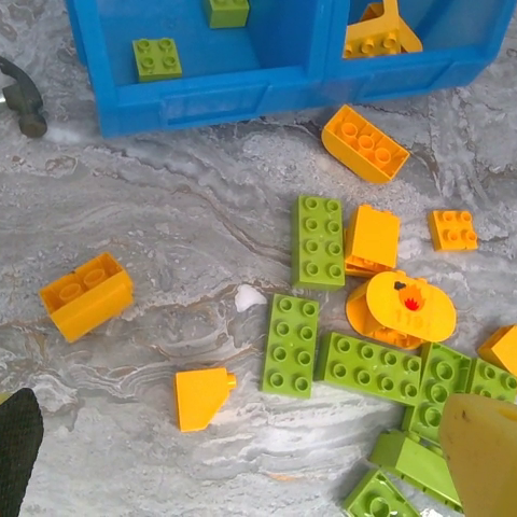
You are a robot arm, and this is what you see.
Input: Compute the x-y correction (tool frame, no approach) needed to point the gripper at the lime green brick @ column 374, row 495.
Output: right by 3.3 inches, then down by 6.5 inches
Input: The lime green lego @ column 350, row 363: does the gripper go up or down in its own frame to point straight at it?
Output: down
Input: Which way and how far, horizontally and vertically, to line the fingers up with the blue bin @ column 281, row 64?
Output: right by 1.3 inches, then up by 2.7 inches
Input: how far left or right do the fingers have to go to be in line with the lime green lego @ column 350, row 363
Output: right by 2.9 inches
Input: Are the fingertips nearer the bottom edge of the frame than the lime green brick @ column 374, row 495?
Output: no
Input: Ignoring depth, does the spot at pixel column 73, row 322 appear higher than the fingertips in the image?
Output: yes
